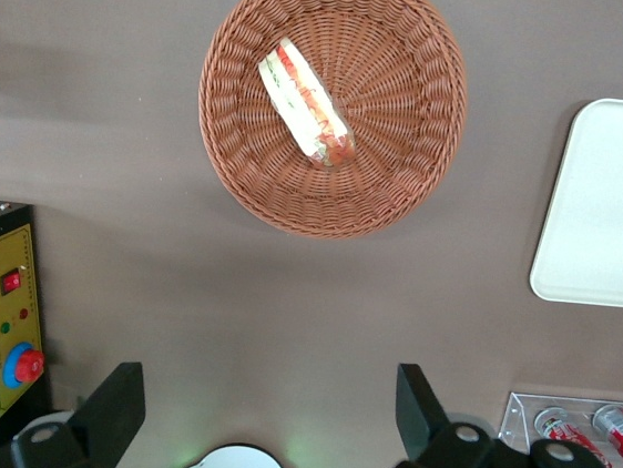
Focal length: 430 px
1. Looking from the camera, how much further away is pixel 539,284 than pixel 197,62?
84mm behind.
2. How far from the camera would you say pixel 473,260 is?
The camera is 583mm from pixel 473,260.
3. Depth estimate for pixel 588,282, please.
Somewhere near 591mm.
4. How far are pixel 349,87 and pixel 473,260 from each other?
Roughly 283mm in a straight line.
